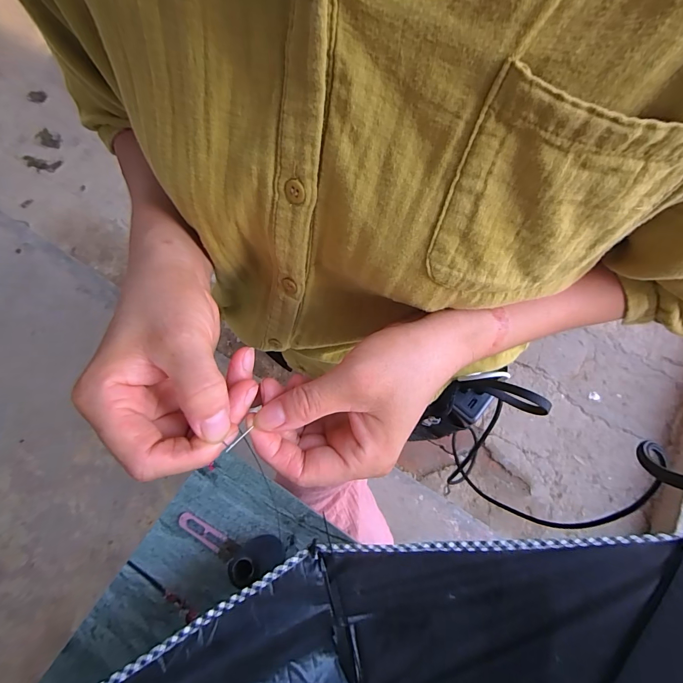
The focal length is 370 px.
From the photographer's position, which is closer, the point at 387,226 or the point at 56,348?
the point at 387,226

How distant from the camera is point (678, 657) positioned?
33.0 centimetres

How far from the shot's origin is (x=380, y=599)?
0.350 m

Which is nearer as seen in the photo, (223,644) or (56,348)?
(223,644)

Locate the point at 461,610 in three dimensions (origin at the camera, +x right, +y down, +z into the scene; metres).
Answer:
(0.117, 0.262, 0.360)

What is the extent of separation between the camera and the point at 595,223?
15.4 cm

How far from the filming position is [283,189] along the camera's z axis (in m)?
0.179

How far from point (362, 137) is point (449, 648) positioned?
0.457 meters

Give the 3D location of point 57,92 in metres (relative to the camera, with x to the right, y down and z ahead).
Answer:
(-1.327, -1.163, 1.728)

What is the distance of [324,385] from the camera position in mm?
185

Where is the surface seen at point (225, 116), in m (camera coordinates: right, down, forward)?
(-0.053, -0.103, 0.169)

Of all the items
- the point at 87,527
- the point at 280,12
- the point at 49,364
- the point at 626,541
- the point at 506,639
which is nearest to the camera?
the point at 280,12

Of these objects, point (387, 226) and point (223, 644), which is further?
point (223, 644)

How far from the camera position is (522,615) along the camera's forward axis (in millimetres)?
352

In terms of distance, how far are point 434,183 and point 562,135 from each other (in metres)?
0.046

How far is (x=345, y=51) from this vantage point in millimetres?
133

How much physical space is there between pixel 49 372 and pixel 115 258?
1.622 ft

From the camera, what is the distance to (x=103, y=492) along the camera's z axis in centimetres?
102.8

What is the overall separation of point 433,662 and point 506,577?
0.124m

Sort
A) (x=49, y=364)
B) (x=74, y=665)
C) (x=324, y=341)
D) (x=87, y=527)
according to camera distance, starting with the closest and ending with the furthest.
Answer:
(x=324, y=341), (x=74, y=665), (x=87, y=527), (x=49, y=364)

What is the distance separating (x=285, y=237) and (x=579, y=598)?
1.344 feet

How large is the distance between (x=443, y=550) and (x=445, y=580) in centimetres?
3.2

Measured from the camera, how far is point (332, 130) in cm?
15.3
